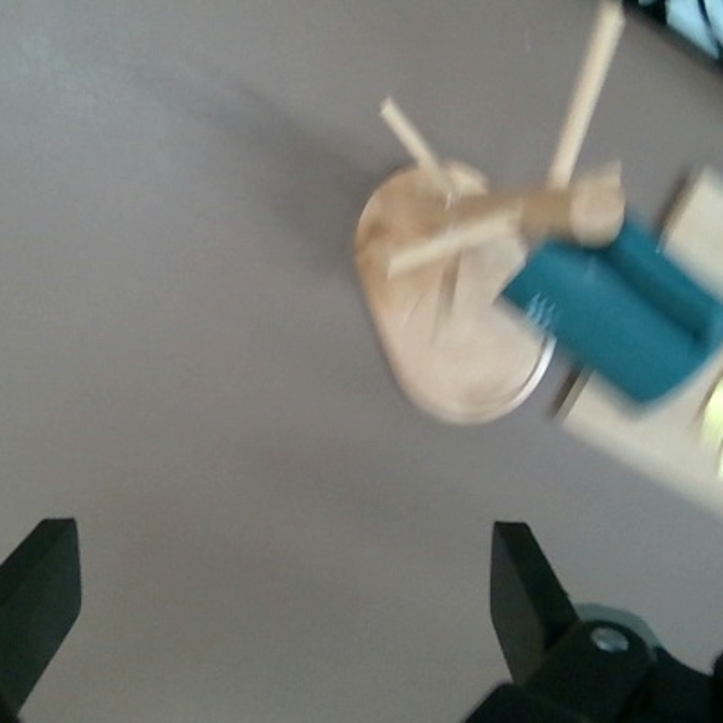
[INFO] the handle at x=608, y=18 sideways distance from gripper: right: 0.127 m
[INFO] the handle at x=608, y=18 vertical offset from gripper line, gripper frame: up: 0.168 m
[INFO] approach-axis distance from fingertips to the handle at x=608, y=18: 0.142 m
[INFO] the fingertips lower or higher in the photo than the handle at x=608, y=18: lower
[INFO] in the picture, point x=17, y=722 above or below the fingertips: below
